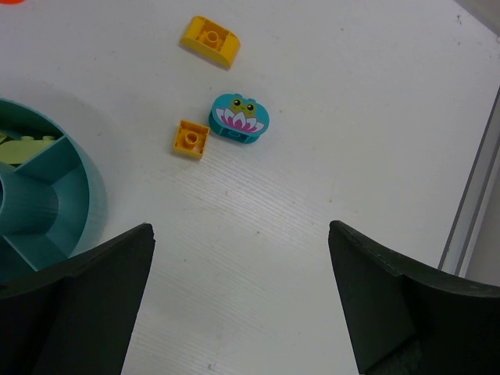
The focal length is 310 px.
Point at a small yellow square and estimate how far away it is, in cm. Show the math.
Pixel: (191, 137)
Endpoints: (186, 156), (196, 123)
Apparent span = sqrt((196 - 186)**2 + (156 - 123)**2) = 34 px
Real span ~ 3.5 cm
Depth = focal length * real span / apparent span = 310 * 3.5 / 34 = 31.9 cm
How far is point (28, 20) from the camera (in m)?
0.313
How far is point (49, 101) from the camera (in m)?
0.309
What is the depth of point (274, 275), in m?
0.347
